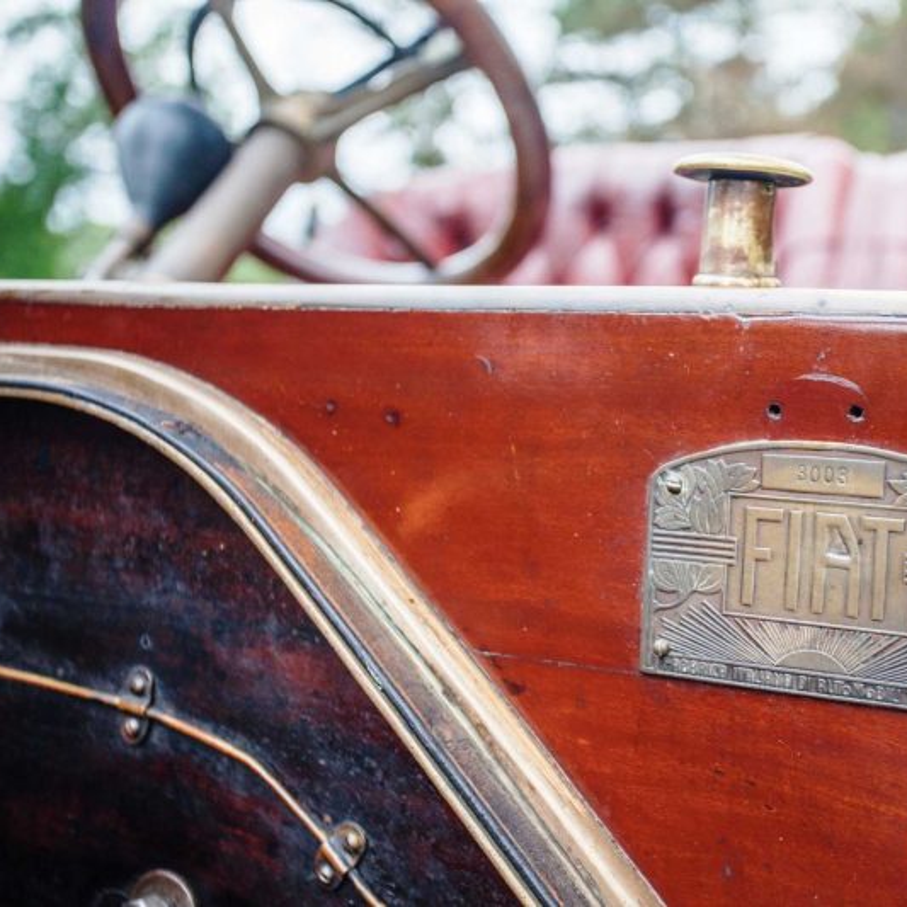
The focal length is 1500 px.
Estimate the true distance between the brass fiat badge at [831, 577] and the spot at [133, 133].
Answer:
Close to 16.2 inches.
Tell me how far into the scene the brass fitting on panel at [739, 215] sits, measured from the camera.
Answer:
Its depth is about 19.0 inches.
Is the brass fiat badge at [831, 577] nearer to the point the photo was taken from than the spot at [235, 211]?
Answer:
Yes.
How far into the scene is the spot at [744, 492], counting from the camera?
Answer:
Roughly 17.5 inches from the viewpoint.
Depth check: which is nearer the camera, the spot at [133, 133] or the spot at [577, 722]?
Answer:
It looks like the spot at [577, 722] is nearer.
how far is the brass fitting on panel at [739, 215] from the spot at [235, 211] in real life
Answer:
My estimate is 11.4 inches.
